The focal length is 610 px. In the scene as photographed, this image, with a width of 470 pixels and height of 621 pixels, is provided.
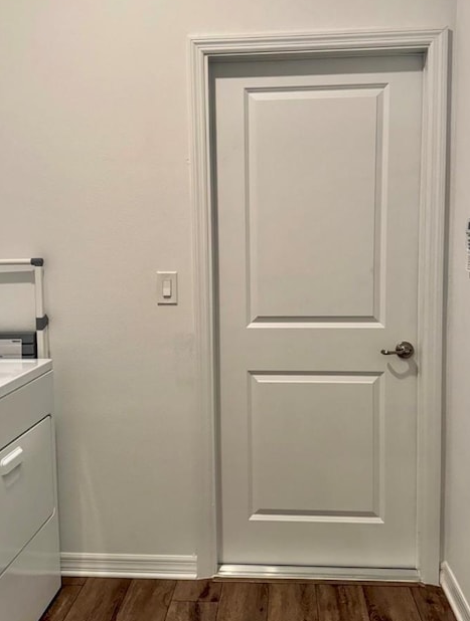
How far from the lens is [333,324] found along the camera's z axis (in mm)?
2323

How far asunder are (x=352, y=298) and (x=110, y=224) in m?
0.96

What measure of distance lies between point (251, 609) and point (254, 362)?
34.9 inches

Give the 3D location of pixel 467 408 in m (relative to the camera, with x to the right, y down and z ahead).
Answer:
(0.77, 0.33, 2.02)

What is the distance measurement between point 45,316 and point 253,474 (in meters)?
1.02

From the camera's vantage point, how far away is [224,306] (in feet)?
7.73

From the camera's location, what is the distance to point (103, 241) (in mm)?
2309

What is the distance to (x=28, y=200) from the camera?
2314 mm

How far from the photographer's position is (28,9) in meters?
2.23

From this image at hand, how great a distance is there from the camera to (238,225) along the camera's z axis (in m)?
2.31

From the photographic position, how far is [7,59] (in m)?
2.26

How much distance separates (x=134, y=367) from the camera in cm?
236

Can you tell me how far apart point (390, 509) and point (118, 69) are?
196 cm

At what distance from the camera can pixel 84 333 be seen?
2358 mm

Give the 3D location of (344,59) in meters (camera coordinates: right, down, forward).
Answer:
(0.40, -0.93, 2.22)

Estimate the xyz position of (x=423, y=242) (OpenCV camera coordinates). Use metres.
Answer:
(0.69, -0.25, 2.21)

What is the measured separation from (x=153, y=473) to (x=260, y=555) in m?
0.54

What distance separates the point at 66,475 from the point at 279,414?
0.87 meters
